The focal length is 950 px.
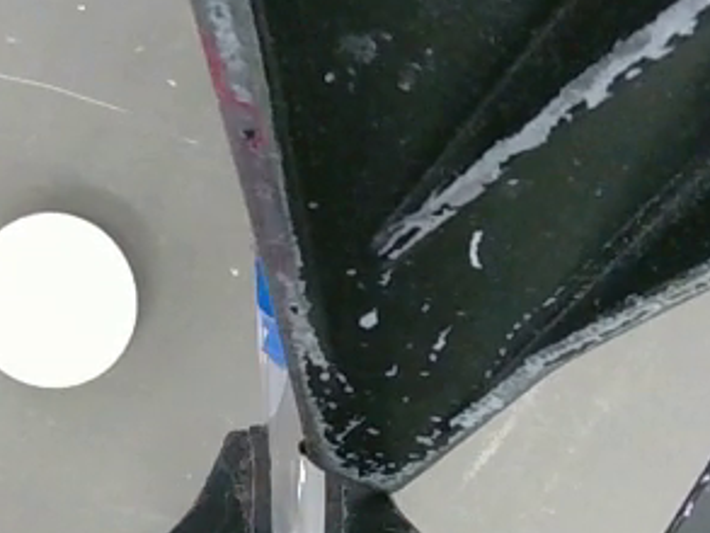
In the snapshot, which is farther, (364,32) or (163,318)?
(163,318)

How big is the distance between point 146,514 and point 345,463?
28.7 cm

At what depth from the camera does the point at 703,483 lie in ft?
1.171

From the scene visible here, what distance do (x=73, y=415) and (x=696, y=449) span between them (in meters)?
0.242

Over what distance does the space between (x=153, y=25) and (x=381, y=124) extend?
32.0cm

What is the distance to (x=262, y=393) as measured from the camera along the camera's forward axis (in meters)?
0.368

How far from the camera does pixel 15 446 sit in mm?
372

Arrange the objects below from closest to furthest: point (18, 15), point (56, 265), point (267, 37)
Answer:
1. point (267, 37)
2. point (56, 265)
3. point (18, 15)

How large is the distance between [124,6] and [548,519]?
0.260m

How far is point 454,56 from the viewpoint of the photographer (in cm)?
7.6

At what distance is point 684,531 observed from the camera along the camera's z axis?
35.6 centimetres

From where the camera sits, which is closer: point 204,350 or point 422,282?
point 422,282

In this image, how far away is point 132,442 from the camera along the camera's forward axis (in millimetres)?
370

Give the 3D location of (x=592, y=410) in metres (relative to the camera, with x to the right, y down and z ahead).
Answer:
(0.090, 0.055, 0.361)

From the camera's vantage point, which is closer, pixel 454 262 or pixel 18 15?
pixel 454 262

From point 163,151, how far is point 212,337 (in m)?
0.076

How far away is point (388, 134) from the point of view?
0.262 feet

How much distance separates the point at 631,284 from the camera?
9.1 centimetres

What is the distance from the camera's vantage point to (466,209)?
0.085 metres

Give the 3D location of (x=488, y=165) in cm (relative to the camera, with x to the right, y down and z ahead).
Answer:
(1.1, -0.9, 8.3)

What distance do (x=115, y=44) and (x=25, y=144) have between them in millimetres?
54

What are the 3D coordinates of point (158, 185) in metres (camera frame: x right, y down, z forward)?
(-0.078, -0.032, 0.374)

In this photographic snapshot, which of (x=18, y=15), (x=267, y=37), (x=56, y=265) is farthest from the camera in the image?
(x=18, y=15)
